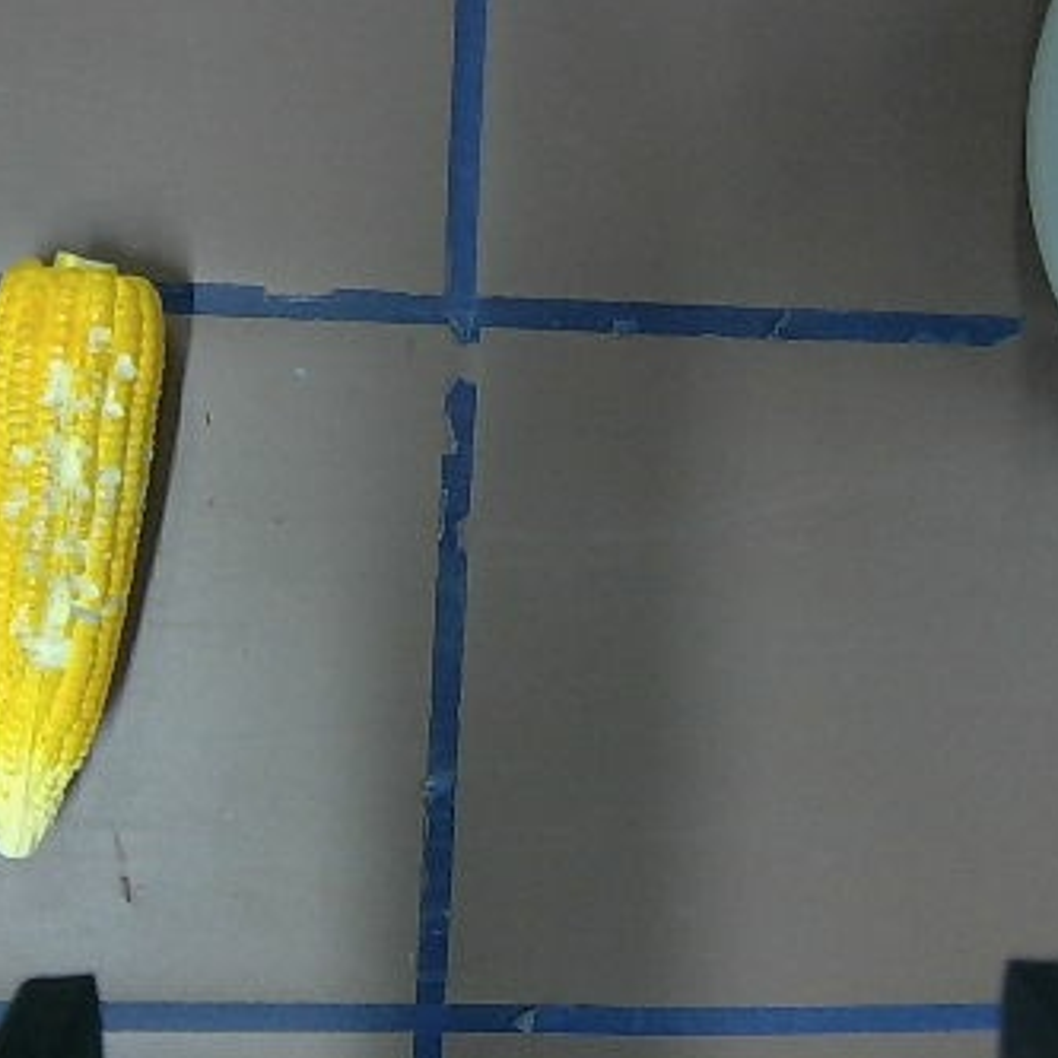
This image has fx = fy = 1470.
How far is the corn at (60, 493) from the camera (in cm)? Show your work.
True span ≈ 18.3 cm
Endpoints: (27, 851), (82, 260)
Apparent span = √((82 - 27)² + (851 - 260)²) = 594 px
Depth = focal length · true span / apparent span = 1470 · 18.3 / 594 = 45.3 cm
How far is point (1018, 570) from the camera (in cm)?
49.4
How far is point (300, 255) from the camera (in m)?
0.465
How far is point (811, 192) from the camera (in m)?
0.473
